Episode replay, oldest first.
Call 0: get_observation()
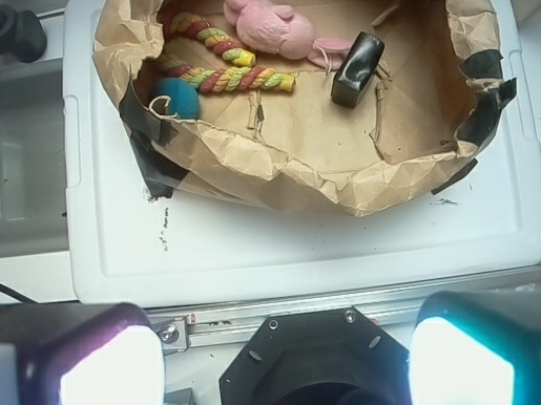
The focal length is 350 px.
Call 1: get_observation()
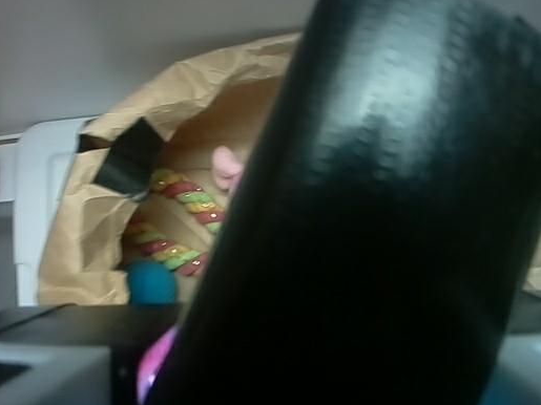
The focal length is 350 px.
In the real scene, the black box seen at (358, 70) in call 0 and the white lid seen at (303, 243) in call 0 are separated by 0.143 metres, point to point.
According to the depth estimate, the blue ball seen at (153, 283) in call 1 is 0.223 metres from the camera.
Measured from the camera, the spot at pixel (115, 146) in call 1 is 0.157 metres away.
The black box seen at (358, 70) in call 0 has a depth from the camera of 0.253 metres.
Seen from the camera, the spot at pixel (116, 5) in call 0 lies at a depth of 0.205 metres.
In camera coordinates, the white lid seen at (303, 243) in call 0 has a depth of 0.290 metres.
